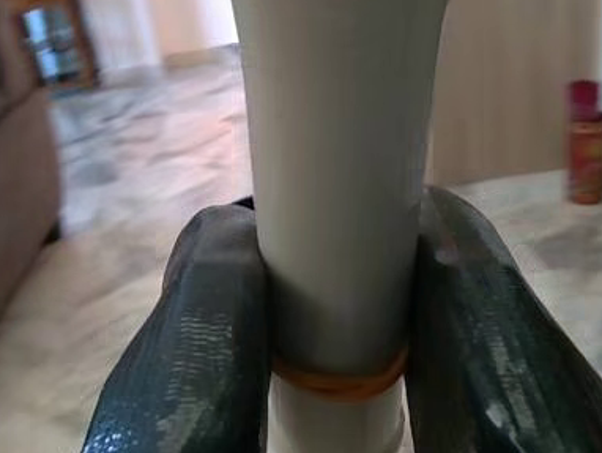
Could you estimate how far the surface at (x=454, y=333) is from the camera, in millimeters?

68 millimeters

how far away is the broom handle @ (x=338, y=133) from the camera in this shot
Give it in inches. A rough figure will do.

3 inches

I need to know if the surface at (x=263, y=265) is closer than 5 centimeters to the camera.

No

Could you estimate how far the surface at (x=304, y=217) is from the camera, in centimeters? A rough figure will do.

7 centimeters

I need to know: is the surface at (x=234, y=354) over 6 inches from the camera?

No

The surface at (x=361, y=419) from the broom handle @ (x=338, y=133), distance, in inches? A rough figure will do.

2 inches

